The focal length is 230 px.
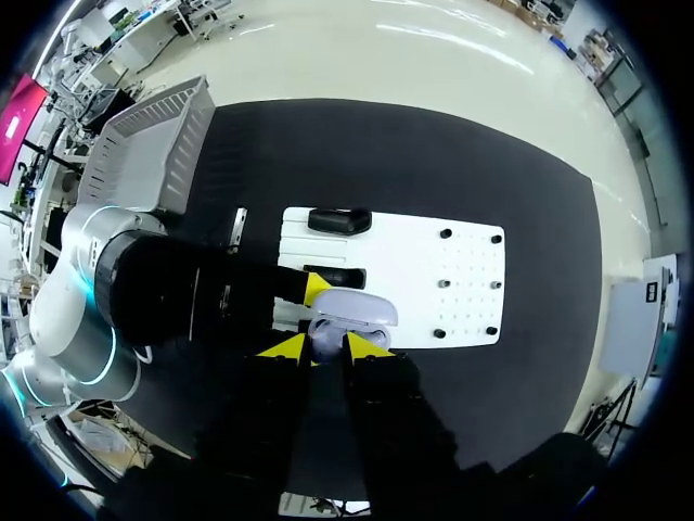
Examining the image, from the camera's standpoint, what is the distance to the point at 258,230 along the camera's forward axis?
27.6 cm

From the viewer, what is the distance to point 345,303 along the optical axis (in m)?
0.116

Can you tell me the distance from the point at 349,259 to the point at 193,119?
313 mm

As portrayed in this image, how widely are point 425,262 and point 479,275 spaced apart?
0.080 meters

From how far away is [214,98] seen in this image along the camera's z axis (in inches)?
11.49

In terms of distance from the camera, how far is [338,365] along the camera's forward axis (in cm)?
24.9

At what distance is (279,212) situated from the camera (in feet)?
0.911

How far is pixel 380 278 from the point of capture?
0.841ft

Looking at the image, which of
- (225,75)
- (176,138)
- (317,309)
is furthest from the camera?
(225,75)

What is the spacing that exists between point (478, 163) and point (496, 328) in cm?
23.5

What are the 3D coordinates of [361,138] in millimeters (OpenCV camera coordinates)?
(38, -158, 286)

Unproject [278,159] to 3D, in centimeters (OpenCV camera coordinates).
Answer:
(-7.6, -12.9, 28.8)

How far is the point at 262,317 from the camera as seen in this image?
260mm

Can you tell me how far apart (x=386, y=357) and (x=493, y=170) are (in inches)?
13.17

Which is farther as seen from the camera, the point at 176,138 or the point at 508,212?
the point at 508,212

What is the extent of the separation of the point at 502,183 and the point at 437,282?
194mm

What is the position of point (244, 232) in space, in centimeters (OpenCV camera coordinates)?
(-11.4, -2.6, 27.7)

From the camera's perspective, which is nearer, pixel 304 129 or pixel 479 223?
pixel 479 223

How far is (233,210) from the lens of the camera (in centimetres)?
28.2

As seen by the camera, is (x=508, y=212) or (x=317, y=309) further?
(x=508, y=212)

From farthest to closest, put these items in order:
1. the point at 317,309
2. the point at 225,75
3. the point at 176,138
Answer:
the point at 225,75 → the point at 176,138 → the point at 317,309

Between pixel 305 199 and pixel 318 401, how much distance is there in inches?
10.01

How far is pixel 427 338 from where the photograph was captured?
0.244 m
